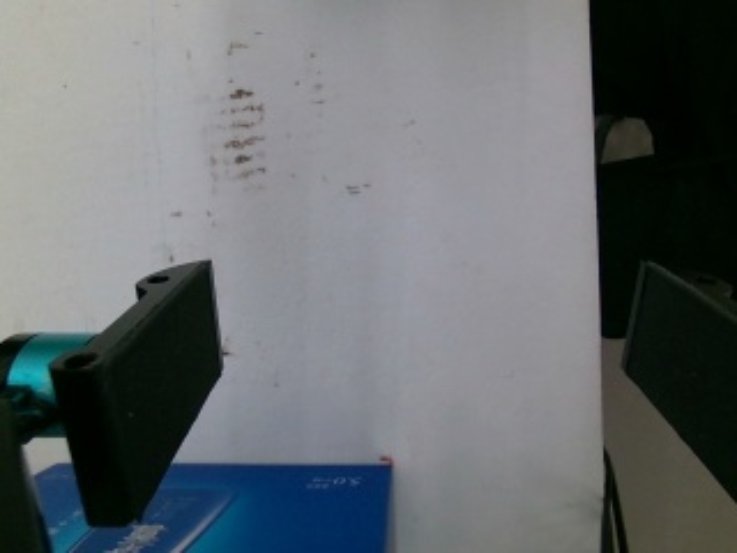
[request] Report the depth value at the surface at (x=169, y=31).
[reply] 35.2 centimeters.
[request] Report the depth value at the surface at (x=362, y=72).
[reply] 34.1 centimeters.
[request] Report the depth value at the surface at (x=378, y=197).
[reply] 34.2 centimeters.
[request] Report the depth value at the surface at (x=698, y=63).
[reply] 42.4 centimeters.
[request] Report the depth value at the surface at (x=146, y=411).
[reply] 7.9 centimeters.
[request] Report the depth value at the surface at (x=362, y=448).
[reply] 34.5 centimeters.
